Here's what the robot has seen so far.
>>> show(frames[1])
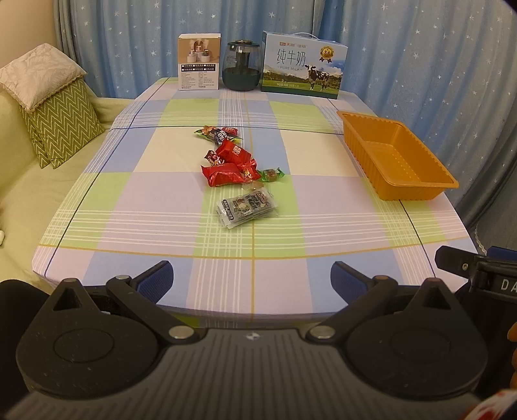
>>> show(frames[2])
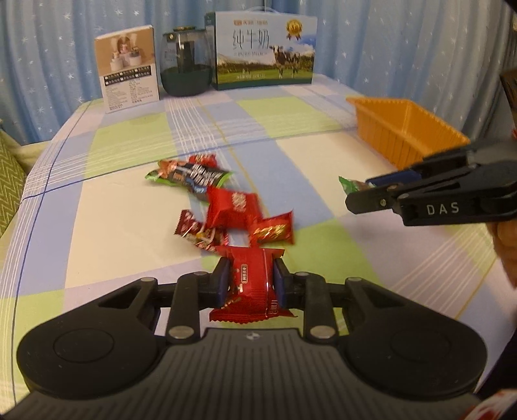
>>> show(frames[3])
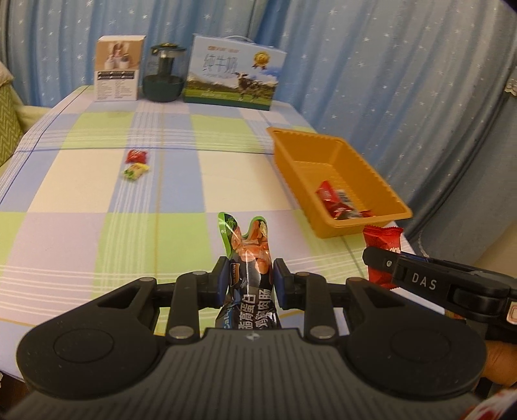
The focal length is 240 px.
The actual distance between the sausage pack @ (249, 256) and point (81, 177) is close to 351 mm.
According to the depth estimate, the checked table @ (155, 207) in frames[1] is 356 mm from the camera.
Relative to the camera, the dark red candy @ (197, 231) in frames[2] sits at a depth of 206 mm.
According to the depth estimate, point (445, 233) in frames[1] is 359 mm from the camera.
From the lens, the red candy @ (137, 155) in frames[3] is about 392 mm away.
